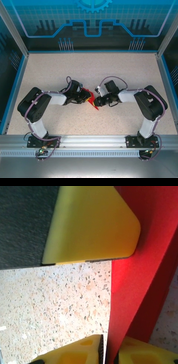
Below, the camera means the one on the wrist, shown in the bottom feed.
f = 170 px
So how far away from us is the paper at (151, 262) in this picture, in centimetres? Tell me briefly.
The camera is separated from the paper at (151, 262) by 6.8 centimetres.

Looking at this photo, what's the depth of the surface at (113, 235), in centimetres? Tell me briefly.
The z-distance from the camera to the surface at (113, 235) is 6.1 centimetres.

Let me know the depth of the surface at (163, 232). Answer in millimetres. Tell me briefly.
From the lens, the surface at (163, 232) is about 64 millimetres away.

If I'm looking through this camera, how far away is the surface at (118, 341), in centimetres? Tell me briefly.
The surface at (118, 341) appears at a camera distance of 7.5 centimetres.

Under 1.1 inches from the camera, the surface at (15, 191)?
No.

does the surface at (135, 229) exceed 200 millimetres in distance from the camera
No.

